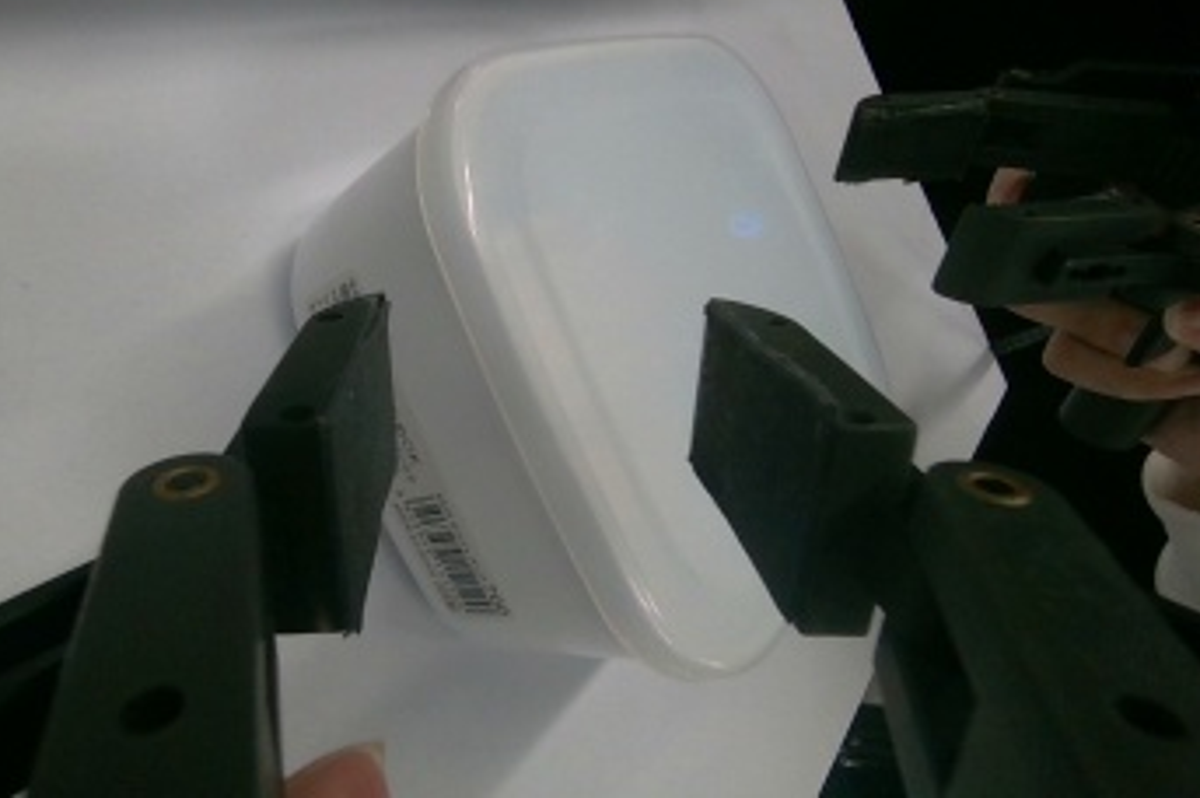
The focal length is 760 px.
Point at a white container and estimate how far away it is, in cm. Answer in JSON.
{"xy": [593, 197], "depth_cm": 12.9}
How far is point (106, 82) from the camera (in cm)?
14.4
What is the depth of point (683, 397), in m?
0.136
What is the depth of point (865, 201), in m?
0.412
